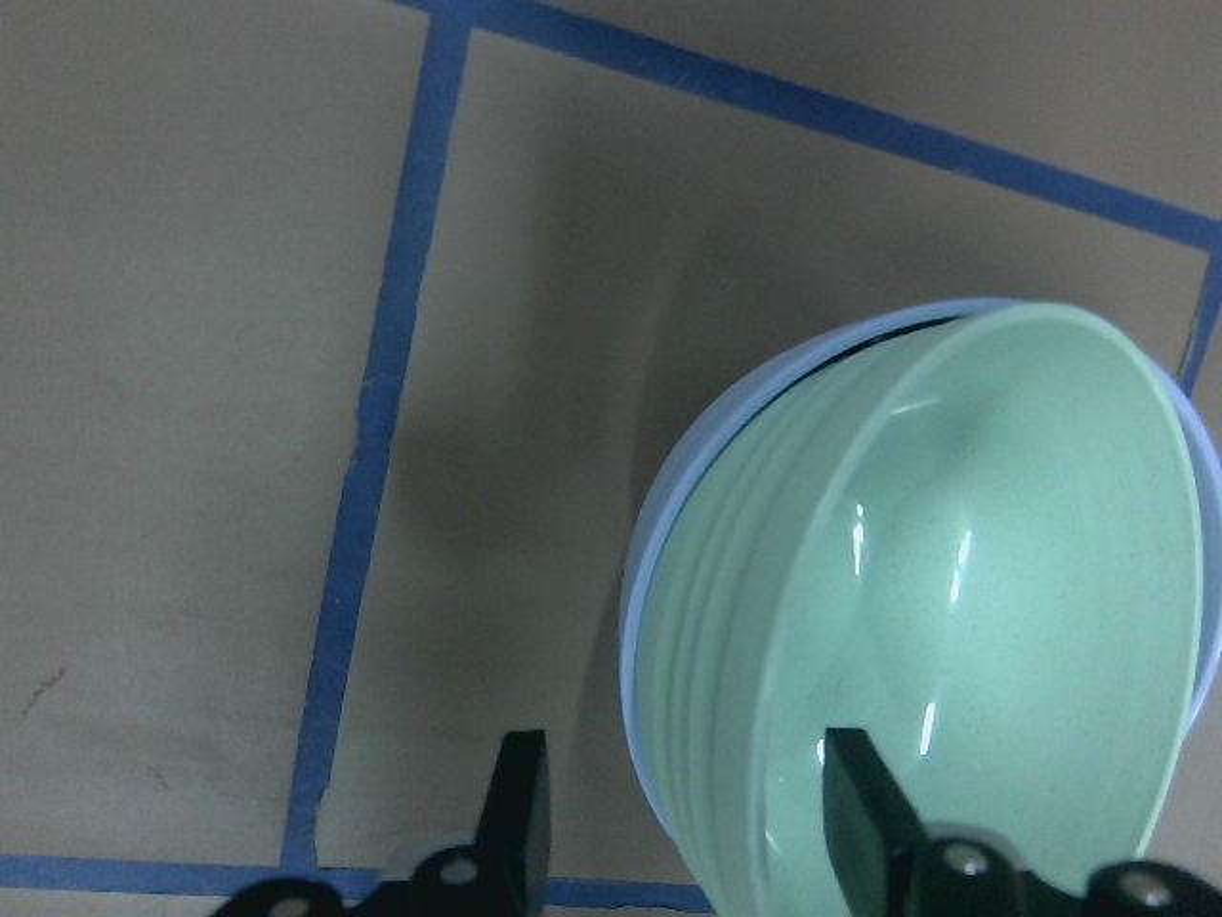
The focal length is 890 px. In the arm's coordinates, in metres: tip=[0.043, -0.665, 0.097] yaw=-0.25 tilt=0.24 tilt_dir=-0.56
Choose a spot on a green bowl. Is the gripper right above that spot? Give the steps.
Green bowl: at (940, 554)
Spot straight below the gripper: (684, 779)
Error right in the picture ≈ 0.099 m
Error up in the picture ≈ 0.013 m
Picture right, in the arm's axes = (cos(yaw), sin(yaw)) = (cos(-0.25), sin(-0.25)) = (0.969, -0.247)
Picture up, in the arm's axes = (-sin(yaw), cos(yaw)) = (0.247, 0.969)
Move = error right × picture right + error up × picture up = 0.099 × (0.969, -0.247) + 0.013 × (0.247, 0.969) = (0.099, -0.012) m
Goal = tip + move = (0.043, -0.665) + (0.099, -0.012) = (0.142, -0.677) m
Distance to move = √(0.099² + (-0.012)²) = 0.100 m
Lined up (within 0.02 m)? 0.100 ≥ 0.02, so no
